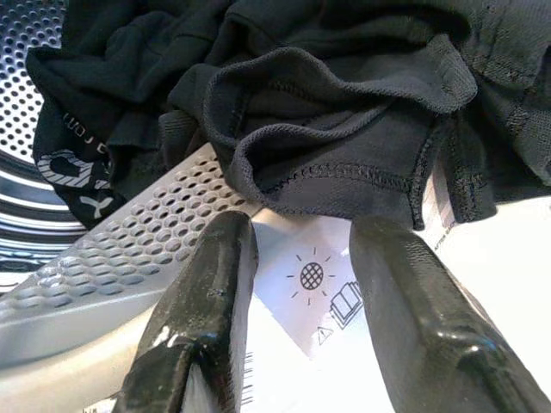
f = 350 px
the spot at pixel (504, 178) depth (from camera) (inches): 6.5
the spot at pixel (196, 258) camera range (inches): 2.8
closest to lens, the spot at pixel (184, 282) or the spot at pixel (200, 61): spot at pixel (184, 282)
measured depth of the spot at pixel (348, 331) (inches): 5.2
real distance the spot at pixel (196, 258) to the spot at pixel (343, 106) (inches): 3.3
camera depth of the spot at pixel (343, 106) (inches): 5.0
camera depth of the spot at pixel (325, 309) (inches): 5.1
